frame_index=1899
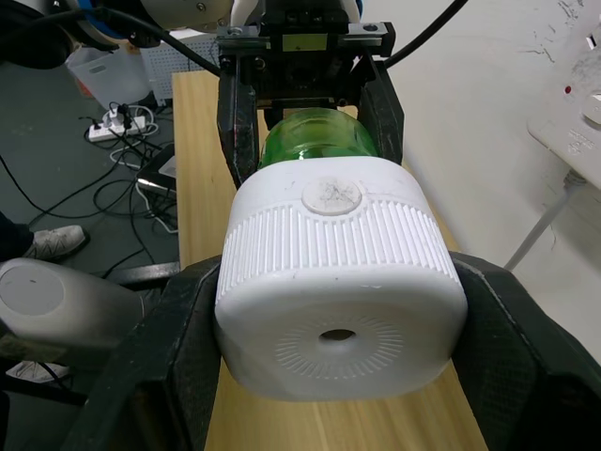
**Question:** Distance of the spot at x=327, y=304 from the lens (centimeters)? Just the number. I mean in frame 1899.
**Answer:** 6.8

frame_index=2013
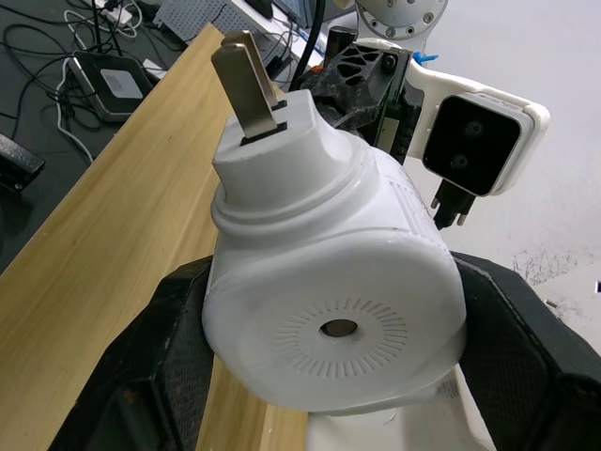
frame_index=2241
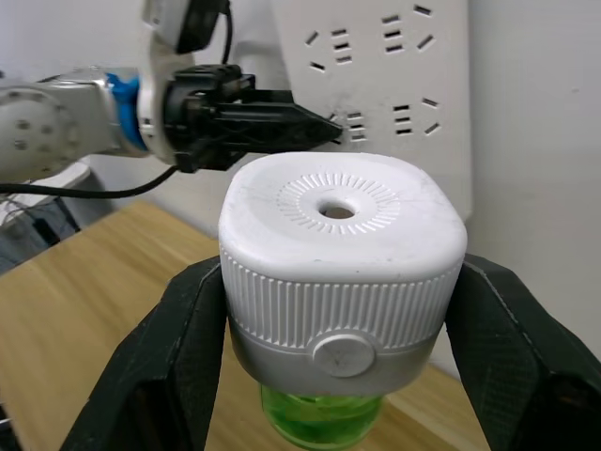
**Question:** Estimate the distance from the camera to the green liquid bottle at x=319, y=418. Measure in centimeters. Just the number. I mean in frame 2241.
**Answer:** 9.8

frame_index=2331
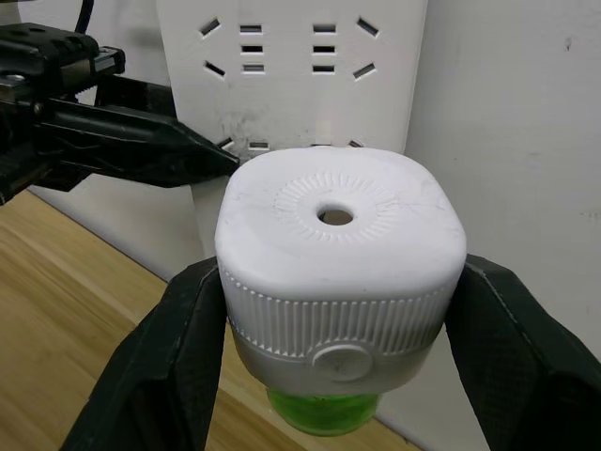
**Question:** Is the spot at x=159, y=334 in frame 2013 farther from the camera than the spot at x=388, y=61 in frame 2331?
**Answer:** no

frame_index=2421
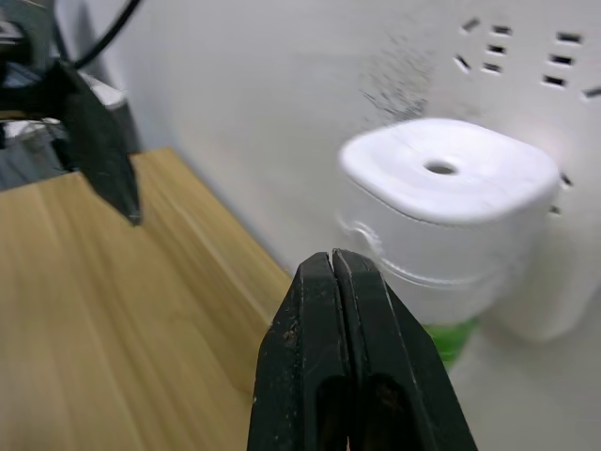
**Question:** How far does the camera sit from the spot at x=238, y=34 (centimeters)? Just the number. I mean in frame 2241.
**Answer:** 29.6

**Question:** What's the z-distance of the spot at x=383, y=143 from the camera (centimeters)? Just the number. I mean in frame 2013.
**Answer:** 17.6

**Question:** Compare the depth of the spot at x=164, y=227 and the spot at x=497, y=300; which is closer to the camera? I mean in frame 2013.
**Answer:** spot at x=497, y=300

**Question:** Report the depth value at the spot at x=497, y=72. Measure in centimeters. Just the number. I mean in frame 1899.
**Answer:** 31.0

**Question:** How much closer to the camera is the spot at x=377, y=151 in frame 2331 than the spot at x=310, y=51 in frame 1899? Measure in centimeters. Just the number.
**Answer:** 4.5

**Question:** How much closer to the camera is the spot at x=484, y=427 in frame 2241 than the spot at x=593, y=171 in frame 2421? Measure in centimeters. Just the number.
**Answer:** 4.6

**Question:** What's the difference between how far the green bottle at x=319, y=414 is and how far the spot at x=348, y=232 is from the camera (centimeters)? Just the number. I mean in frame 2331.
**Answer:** 2.3

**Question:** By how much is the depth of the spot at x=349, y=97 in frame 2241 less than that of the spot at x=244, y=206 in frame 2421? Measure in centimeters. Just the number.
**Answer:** 25.5

